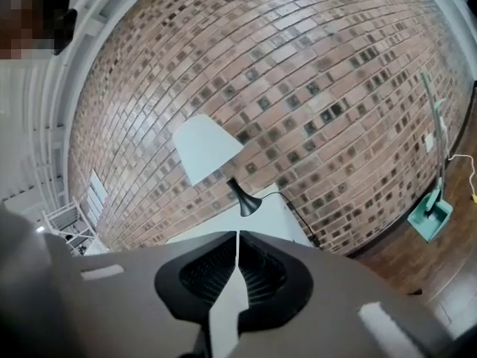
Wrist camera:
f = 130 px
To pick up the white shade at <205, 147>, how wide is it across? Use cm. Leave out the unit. 15.9
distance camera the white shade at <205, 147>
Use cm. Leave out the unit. 34.2
